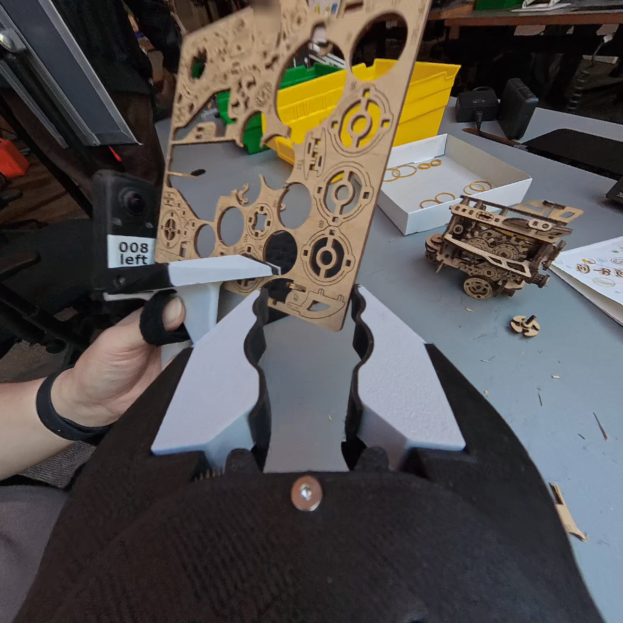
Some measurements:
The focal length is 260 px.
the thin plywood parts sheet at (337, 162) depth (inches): 5.2
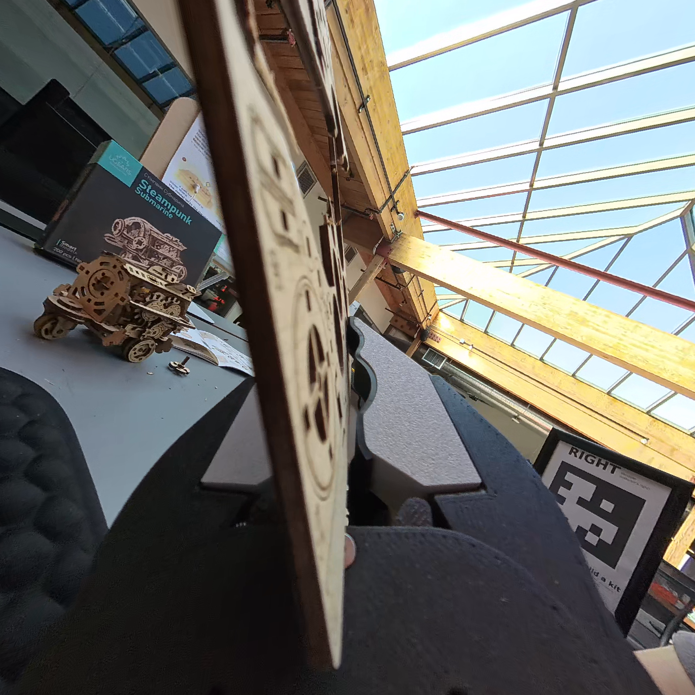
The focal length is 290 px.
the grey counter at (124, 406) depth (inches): 8.2
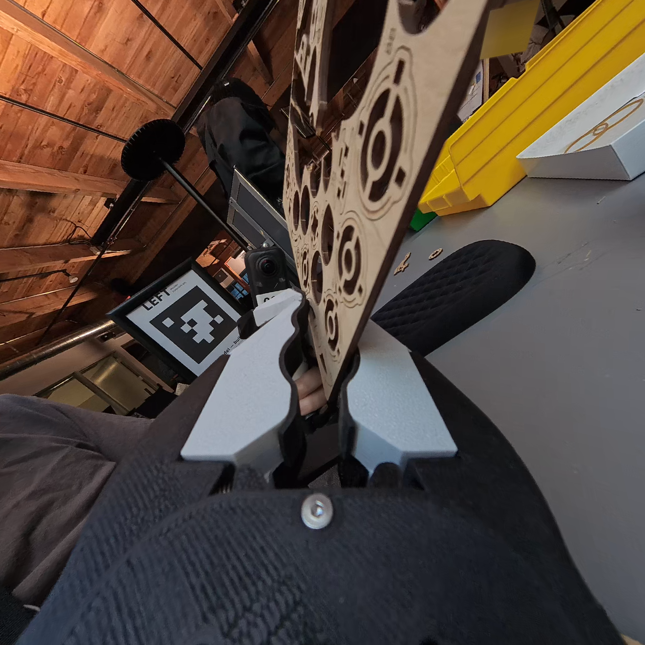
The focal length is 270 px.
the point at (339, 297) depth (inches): 3.6
